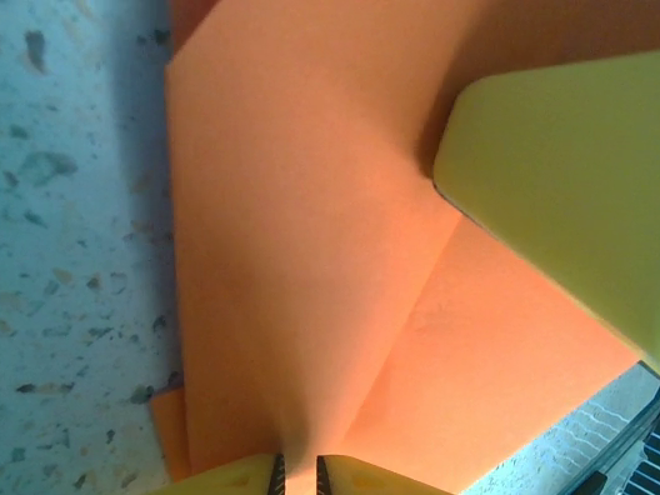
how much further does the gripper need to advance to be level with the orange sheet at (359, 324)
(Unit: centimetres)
0.8 cm
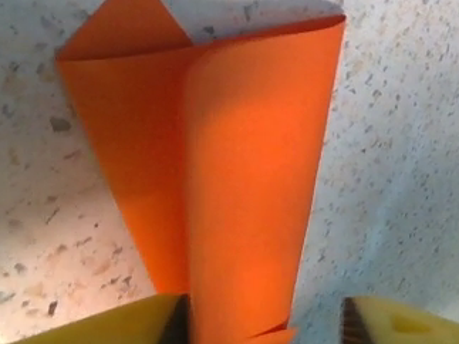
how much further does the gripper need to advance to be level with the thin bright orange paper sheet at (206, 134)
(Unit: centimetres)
3.5 cm
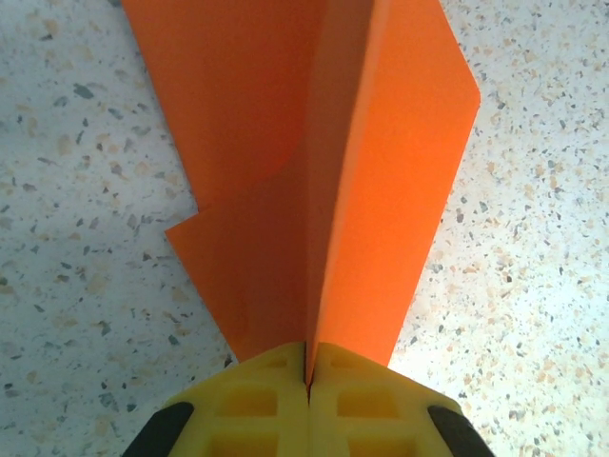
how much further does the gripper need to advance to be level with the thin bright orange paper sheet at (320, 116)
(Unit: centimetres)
4.2 cm
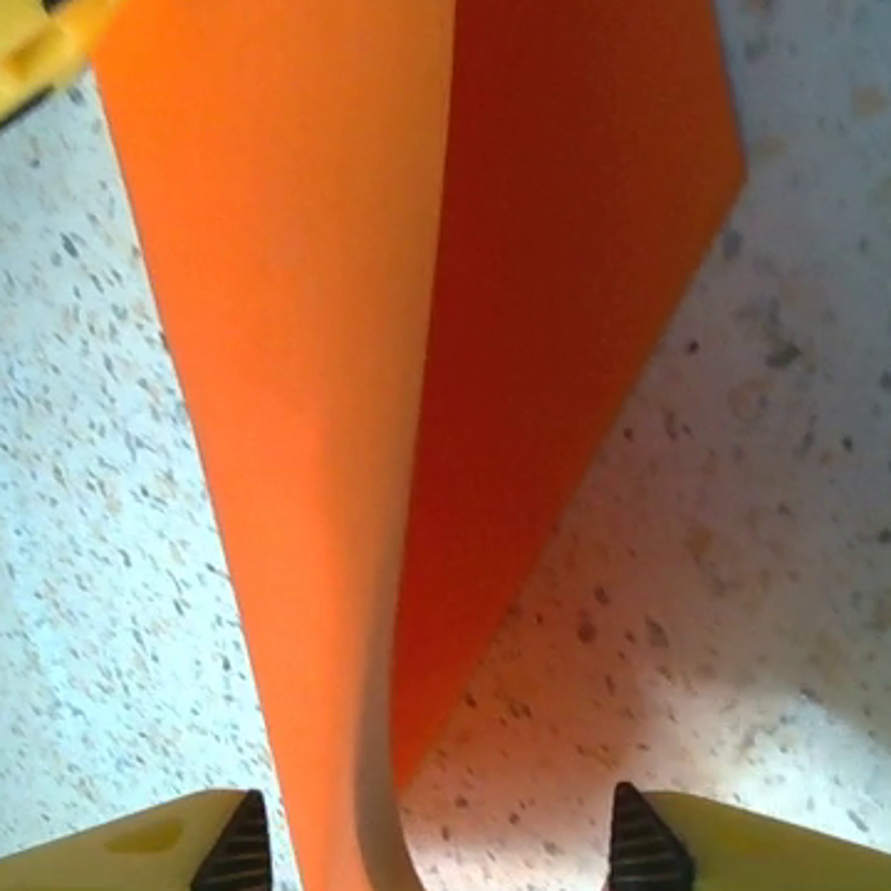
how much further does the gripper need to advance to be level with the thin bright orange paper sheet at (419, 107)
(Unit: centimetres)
4.7 cm
